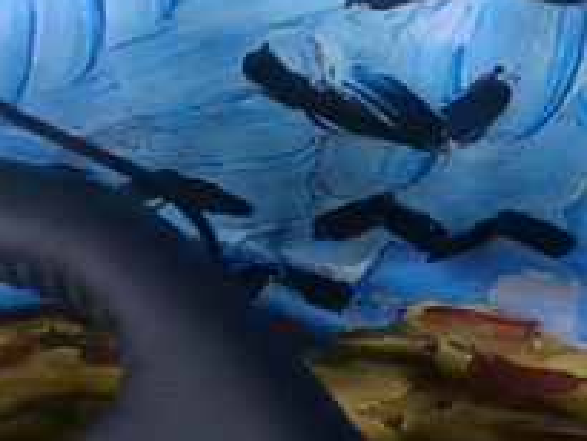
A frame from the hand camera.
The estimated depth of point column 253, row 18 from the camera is 33.7 cm.
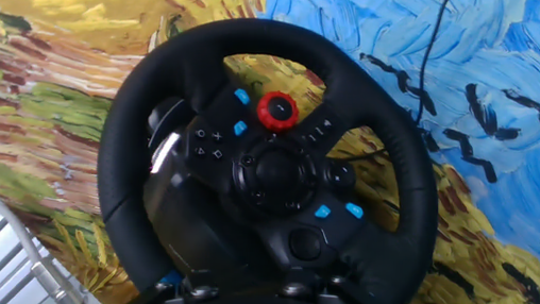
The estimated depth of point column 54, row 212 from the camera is 60.8 cm.
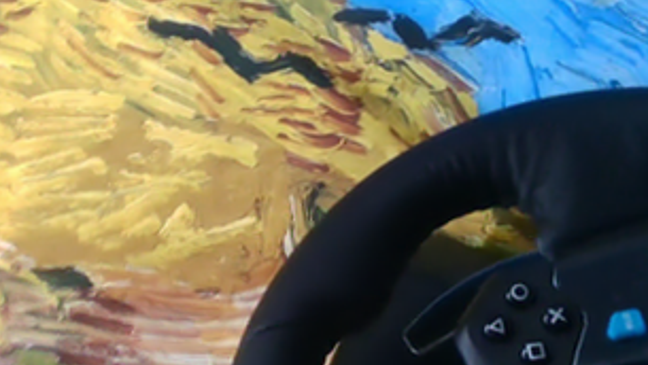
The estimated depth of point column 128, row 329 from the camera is 60.8 cm.
